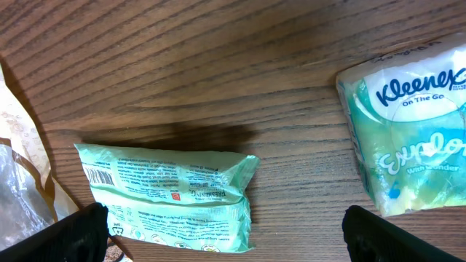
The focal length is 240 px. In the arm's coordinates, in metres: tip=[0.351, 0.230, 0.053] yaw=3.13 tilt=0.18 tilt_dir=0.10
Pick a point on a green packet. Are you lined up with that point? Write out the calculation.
Green packet: pixel (170, 192)
Going straight down, the gripper lands at: (244, 160)
Offset right in the image ≈ -0.044 m
Offset up in the image ≈ -0.024 m
Image right, in the arm's axes = (cos(yaw), sin(yaw)) = (cos(3.13), sin(3.13)) = (-1.000, 0.012)
Image up, in the arm's axes = (-sin(yaw), cos(yaw)) = (-0.012, -1.000)
Move = offset right · image right + offset up · image up = -0.044 · (-1.000, 0.012) + (-0.024) · (-0.012, -1.000) = (0.044, 0.023) m
Goal = tip + move = (0.351, 0.230) + (0.044, 0.023) = (0.395, 0.253) m
Length of the move = √(0.044² + 0.023²) = 0.050 m
Lined up (within 0.02 m)? 0.050 ≥ 0.02, so no
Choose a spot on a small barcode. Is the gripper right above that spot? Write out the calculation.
Small barcode: pixel (99, 177)
Going straight down, the gripper lands at: (244, 160)
Offset right in the image ≈ -0.099 m
Offset up in the image ≈ -0.026 m
Image right, in the arm's axes = (cos(yaw), sin(yaw)) = (cos(3.13), sin(3.13)) = (-1.000, 0.012)
Image up, in the arm's axes = (-sin(yaw), cos(yaw)) = (-0.012, -1.000)
Move = offset right · image right + offset up · image up = -0.099 · (-1.000, 0.012) + (-0.026) · (-0.012, -1.000) = (0.099, 0.025) m
Goal = tip + move = (0.351, 0.230) + (0.099, 0.025) = (0.450, 0.255) m
Length of the move = √(0.099² + 0.025²) = 0.102 m
Lined up (within 0.02 m)? 0.102 ≥ 0.02, so no
